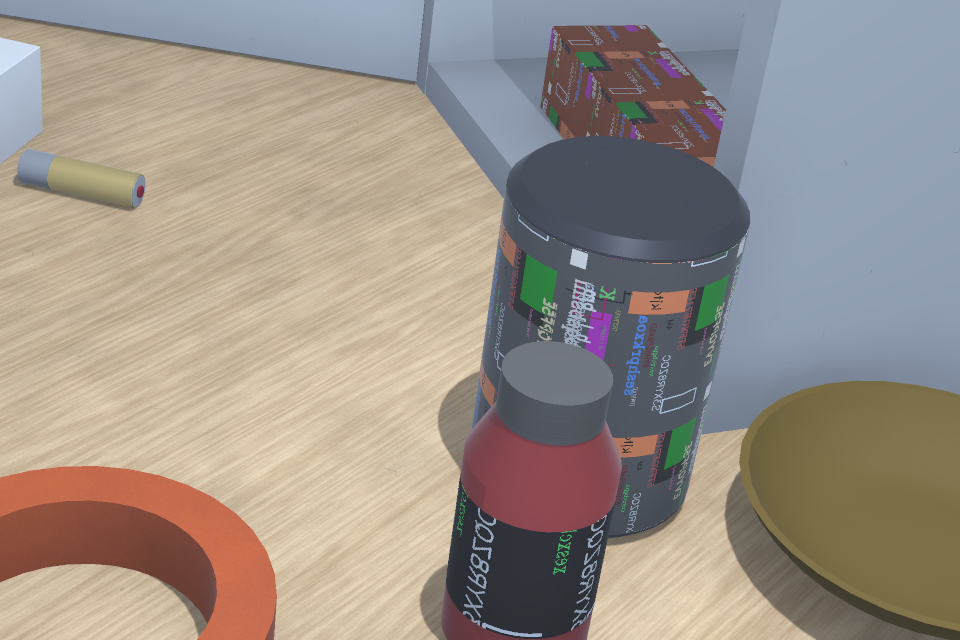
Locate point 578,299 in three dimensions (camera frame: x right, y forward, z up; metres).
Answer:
(0.028, 0.467, 0.006)

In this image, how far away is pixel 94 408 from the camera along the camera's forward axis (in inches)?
21.41

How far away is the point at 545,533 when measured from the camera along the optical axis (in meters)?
0.43

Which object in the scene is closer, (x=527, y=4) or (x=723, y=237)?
(x=723, y=237)

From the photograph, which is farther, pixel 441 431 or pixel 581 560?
pixel 441 431

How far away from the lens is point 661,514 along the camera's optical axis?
518mm

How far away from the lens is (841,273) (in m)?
0.55

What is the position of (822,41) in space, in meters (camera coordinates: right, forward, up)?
(0.105, 0.497, 0.085)

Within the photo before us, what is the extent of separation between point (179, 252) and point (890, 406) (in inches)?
10.87

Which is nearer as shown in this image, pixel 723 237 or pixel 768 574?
pixel 723 237

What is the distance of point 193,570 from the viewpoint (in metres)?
0.46

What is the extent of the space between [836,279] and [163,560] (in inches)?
9.61

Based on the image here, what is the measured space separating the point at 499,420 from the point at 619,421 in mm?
65

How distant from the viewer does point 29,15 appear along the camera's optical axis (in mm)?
799

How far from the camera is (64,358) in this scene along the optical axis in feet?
1.86

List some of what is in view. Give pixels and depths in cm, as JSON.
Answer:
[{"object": "bottle", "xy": [534, 501], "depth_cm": 42.7}, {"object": "can", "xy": [622, 295], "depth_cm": 46.3}]

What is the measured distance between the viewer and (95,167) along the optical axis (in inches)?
25.82
